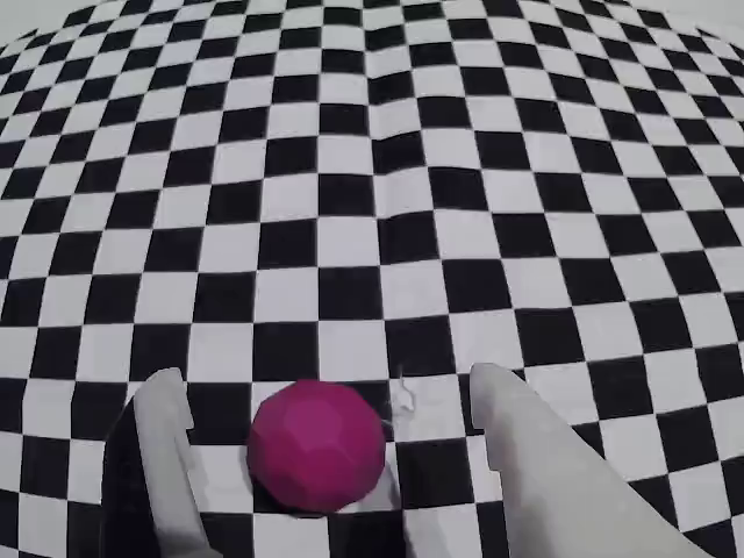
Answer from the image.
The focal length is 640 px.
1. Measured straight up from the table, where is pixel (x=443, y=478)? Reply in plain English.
Measured up from the table, pixel (x=443, y=478) is at 0.0 cm.
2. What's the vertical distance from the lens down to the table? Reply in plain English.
The lens's height over the table is 16.7 cm.
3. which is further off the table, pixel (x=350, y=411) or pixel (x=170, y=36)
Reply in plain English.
The one that's higher is pixel (x=350, y=411).
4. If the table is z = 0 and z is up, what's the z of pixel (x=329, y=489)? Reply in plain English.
Pixel (x=329, y=489) is 2.5 cm above the table.
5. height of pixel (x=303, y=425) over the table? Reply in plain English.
Relative to the table, the height of pixel (x=303, y=425) is 3.2 cm.
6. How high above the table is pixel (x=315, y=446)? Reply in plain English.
Measured up from the table, pixel (x=315, y=446) is at 3.2 cm.
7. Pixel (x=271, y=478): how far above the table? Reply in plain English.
Pixel (x=271, y=478) is 2.4 cm above the table.
